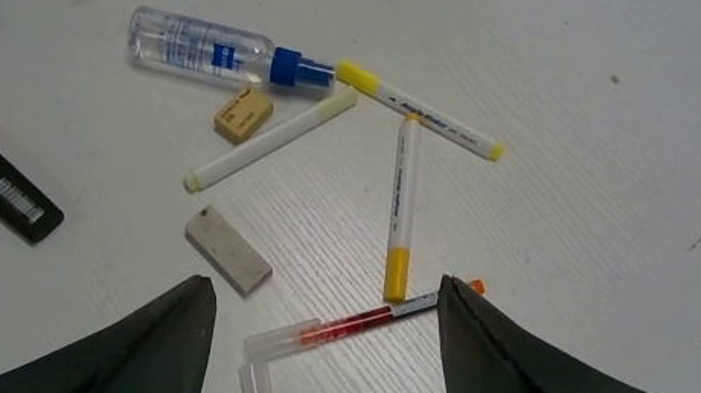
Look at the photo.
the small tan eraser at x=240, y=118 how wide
2.4 cm

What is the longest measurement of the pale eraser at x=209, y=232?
Approximately 5.5 cm.

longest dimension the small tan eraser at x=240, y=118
Somewhere around 3.7 cm.

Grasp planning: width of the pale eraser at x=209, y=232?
Best guess: 2.2 cm.

